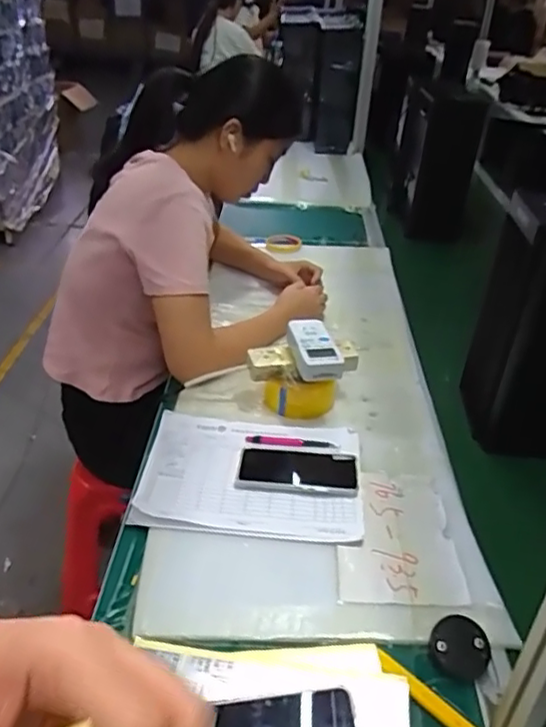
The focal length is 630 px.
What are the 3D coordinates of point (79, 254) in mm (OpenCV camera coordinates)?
(-332, -188, 1079)

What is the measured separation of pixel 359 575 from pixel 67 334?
2.242ft

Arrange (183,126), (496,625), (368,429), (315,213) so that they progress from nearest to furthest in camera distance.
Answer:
(496,625) < (368,429) < (183,126) < (315,213)

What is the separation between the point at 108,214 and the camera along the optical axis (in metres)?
1.084

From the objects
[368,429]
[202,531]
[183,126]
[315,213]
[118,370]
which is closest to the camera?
[202,531]

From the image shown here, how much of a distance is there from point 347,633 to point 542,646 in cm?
22.7

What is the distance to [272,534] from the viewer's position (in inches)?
31.02

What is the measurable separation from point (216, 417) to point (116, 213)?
39.6 centimetres

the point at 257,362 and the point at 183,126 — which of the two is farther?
the point at 183,126

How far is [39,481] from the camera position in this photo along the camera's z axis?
1951mm

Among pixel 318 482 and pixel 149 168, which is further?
pixel 149 168

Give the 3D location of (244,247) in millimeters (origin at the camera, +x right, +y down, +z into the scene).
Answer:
(-64, -262, 1412)

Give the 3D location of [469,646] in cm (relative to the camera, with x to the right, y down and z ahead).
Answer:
(20.2, 29.1, 66.2)

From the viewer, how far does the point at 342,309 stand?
1.338 m

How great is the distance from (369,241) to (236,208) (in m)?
0.433

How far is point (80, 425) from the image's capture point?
120.3cm

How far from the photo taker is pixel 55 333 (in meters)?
1.149

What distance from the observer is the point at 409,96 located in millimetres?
1675

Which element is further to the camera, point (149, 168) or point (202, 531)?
point (149, 168)

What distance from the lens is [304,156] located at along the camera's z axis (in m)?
2.230

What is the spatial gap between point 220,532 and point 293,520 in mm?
92

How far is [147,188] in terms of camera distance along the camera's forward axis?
101.8 centimetres

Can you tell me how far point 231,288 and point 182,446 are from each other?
1.934 feet
